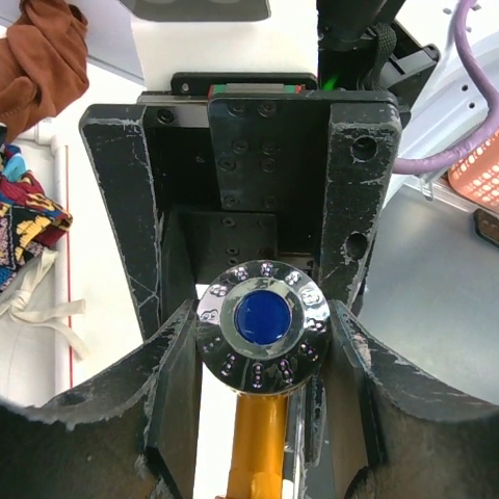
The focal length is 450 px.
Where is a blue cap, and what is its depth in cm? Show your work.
Pixel: (262, 317)
Endpoints: (263, 290), (263, 344)
Size in pixels = 344 - 290 = 54 px
Actual size ≈ 1.4 cm
Distance from the camera = focal length × actual size / size in pixels = 450 × 1.4 / 54 = 11.7 cm
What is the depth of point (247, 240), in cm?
18.7
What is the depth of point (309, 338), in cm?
11.7
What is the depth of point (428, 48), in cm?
27.9
